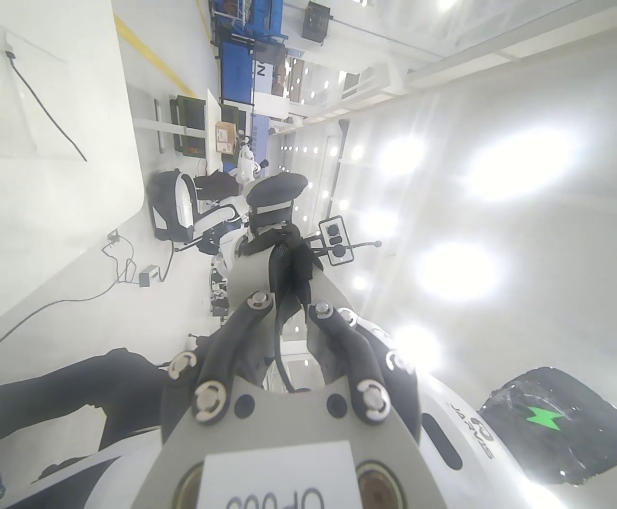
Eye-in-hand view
What's the camera-distance offset of the spot at pixel column 234, row 122 beyond the spot at pixel column 156, row 50?
Depth difference is 52 centimeters.
What's the difference between how far the spot at pixel column 306, row 112 is and how far the spot at pixel column 261, row 347 is from the camera?
Around 594 centimeters deeper.
What's the range from the camera to the spot at pixel column 514, row 87?
332 centimeters from the camera.
whether the spot at pixel column 125, row 261 is farther from the viewer than the spot at pixel column 301, row 130
Yes or no?
no
The spot at pixel column 156, row 50 is how far from the spot at pixel column 514, row 87?
About 487 centimeters apart.
